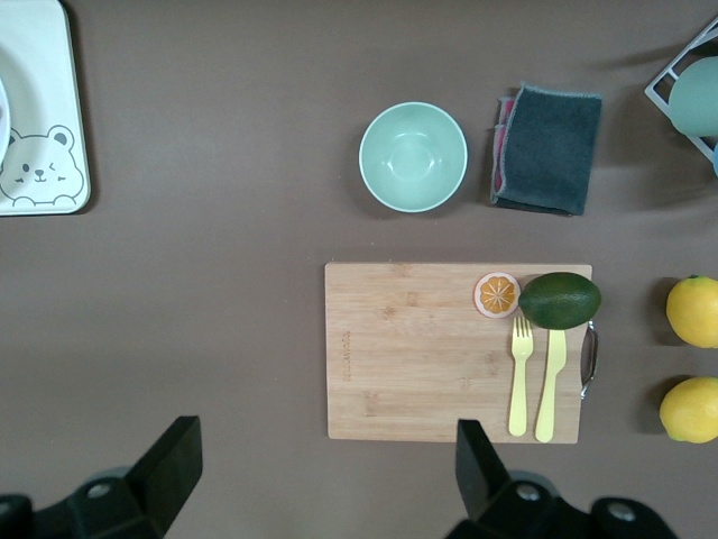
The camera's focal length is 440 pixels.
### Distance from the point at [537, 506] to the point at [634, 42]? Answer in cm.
approx. 58.9 centimetres

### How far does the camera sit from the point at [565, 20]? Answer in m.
approx. 0.505 metres

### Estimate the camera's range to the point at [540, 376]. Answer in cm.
approx. 55.7 centimetres

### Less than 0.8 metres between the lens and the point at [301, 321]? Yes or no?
yes

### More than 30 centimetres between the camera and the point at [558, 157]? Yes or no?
yes

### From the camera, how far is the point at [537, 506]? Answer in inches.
approx. 3.9 inches

